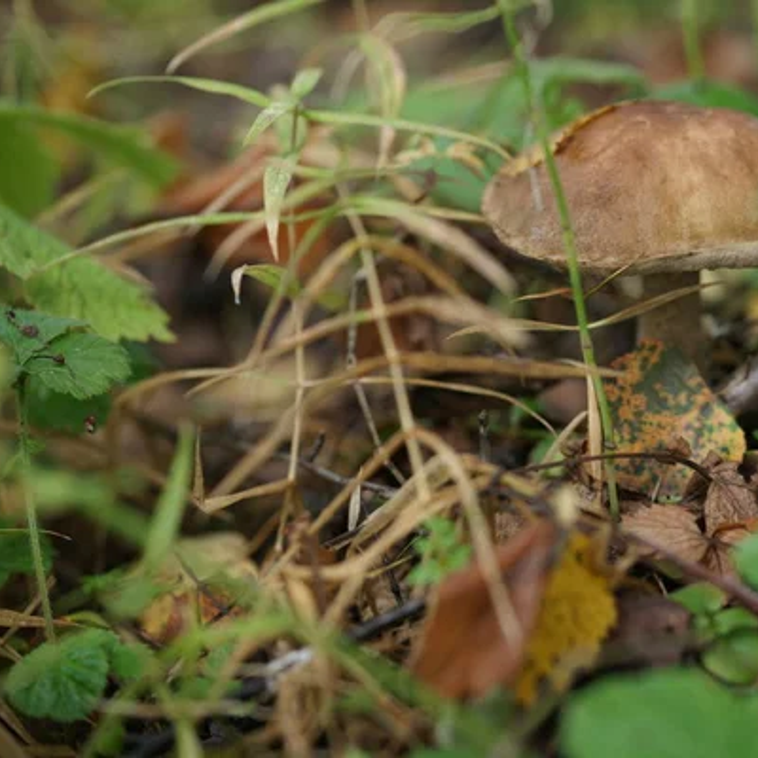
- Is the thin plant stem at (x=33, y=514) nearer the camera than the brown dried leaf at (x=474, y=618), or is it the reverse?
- the brown dried leaf
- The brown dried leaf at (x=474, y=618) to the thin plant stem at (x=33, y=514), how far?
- 0.132 metres
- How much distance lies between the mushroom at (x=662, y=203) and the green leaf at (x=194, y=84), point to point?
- 0.140 metres
